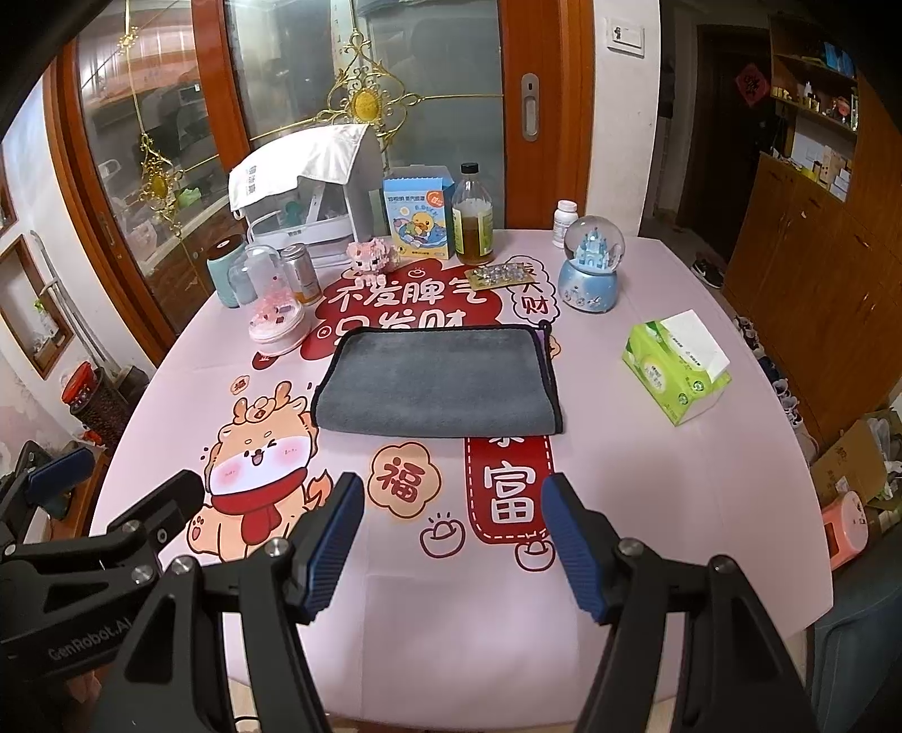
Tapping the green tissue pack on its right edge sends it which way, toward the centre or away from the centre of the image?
Toward the centre
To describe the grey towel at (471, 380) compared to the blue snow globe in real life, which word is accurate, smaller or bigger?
Bigger
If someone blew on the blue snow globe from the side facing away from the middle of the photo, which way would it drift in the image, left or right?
Left
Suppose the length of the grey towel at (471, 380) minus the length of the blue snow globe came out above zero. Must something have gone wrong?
No
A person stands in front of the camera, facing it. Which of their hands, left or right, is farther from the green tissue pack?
Right
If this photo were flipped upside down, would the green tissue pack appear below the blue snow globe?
No
